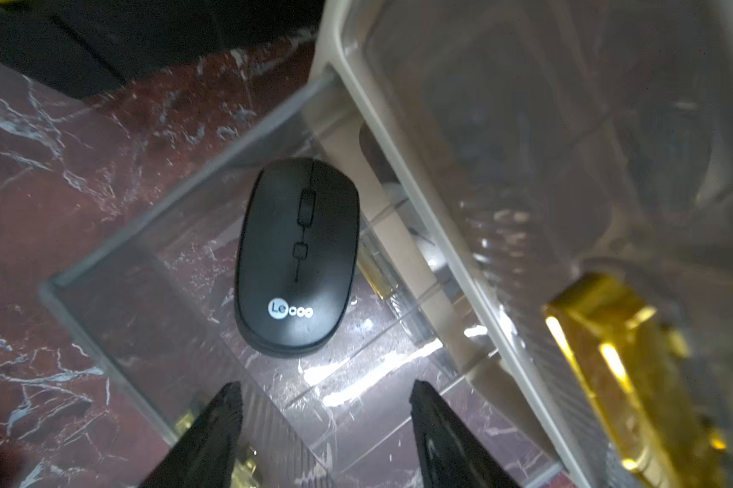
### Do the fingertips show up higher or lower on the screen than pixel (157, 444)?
Higher.

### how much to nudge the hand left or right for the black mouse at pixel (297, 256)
1.4 cm left.

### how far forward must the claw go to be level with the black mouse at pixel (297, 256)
5.3 cm.

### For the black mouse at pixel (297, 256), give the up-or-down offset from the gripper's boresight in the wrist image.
1.8 cm up.

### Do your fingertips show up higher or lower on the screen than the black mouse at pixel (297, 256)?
Lower.

